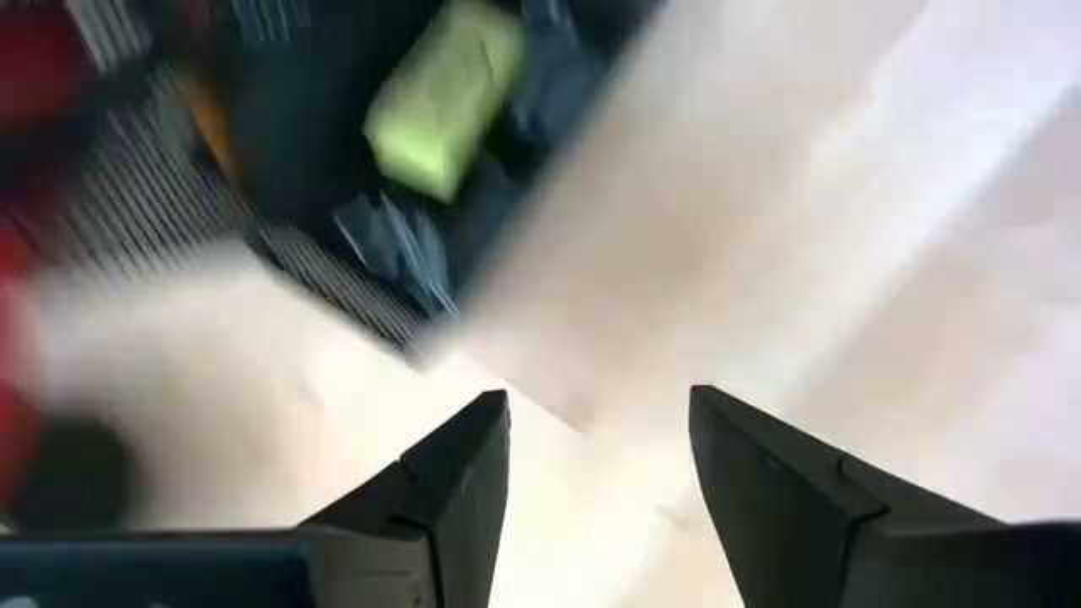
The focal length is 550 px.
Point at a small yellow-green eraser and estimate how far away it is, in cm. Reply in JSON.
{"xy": [441, 98], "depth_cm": 13.4}
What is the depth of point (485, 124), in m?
0.14
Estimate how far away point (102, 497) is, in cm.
18.8
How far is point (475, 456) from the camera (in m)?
0.08
